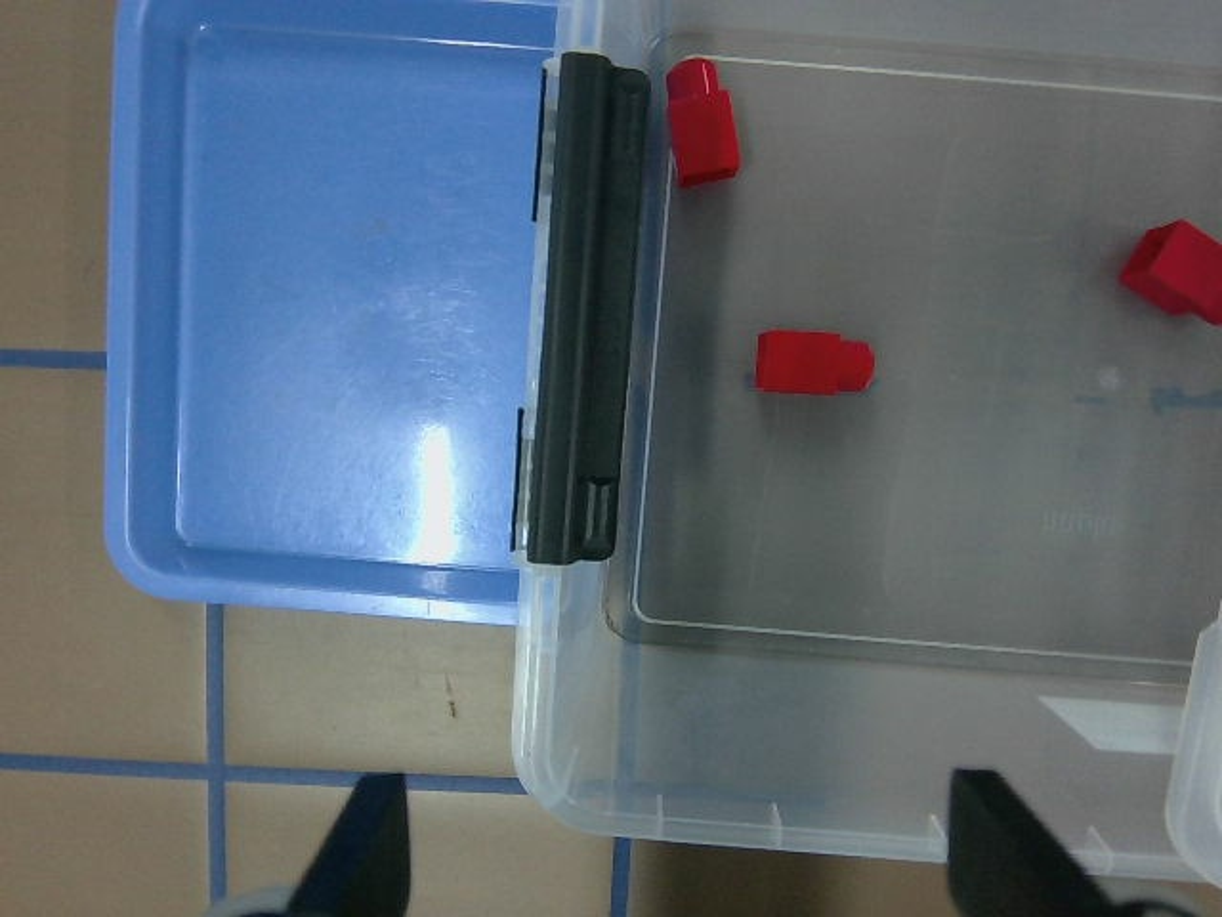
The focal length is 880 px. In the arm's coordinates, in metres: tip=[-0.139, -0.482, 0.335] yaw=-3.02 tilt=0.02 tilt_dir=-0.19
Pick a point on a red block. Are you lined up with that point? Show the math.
Red block: at (1173, 268)
Going straight down, the gripper lands at: (652, 507)
Offset right in the picture ~ 0.269 m
Offset up in the picture ~ 0.124 m
Picture right, in the arm's axes = (cos(yaw), sin(yaw)) = (cos(-3.02), sin(-3.02)) = (-0.993, -0.121)
Picture up, in the arm's axes = (-sin(yaw), cos(yaw)) = (0.121, -0.993)
Move = offset right * picture right + offset up * picture up = 0.269 * (-0.993, -0.121) + 0.124 * (0.121, -0.993) = (-0.252, -0.156) m
Target = tip + move = (-0.139, -0.482) + (-0.252, -0.156) = (-0.391, -0.638) m
Distance to move = sqrt((-0.252)**2 + (-0.156)**2) = 0.296 m
Lined up (within 0.02 m)? 0.296 >= 0.02, so no
